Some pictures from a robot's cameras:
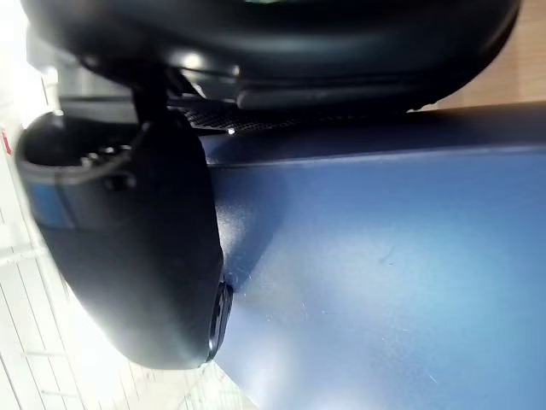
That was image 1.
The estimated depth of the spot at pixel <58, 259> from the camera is 5cm.
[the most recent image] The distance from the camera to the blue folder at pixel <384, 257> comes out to 6cm.
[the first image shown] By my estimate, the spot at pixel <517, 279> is 5cm from the camera.
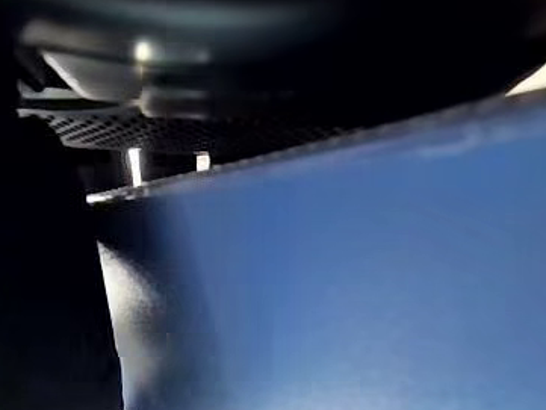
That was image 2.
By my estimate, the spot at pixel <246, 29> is 5cm from the camera.
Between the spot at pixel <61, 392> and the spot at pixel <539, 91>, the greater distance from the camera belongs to the spot at pixel <61, 392>.
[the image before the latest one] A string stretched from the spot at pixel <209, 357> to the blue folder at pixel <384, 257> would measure 6cm.
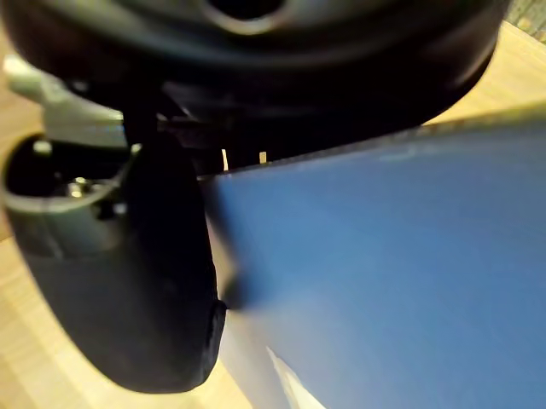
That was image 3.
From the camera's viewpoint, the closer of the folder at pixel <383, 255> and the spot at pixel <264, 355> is the folder at pixel <383, 255>.
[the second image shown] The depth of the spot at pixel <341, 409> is 5cm.
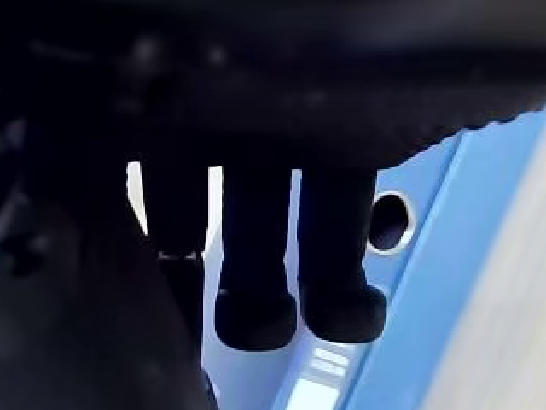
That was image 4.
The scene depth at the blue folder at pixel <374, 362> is 21cm.
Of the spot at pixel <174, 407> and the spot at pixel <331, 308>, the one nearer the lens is the spot at pixel <174, 407>.
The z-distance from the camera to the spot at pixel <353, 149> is 8cm.
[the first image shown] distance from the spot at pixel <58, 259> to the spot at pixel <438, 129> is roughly 8cm
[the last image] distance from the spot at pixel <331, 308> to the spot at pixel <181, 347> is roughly 6cm
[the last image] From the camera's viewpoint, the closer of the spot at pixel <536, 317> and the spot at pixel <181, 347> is the spot at pixel <181, 347>.
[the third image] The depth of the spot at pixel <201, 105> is 5cm.
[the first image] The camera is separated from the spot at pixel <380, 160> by 5cm.
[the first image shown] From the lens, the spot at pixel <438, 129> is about 5cm away.
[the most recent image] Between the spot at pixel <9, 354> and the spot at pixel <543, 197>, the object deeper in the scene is the spot at pixel <543, 197>.
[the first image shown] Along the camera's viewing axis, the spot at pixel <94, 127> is 4cm out.
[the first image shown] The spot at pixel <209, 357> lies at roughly 8cm from the camera.
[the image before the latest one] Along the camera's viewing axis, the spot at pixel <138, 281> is 5cm out.
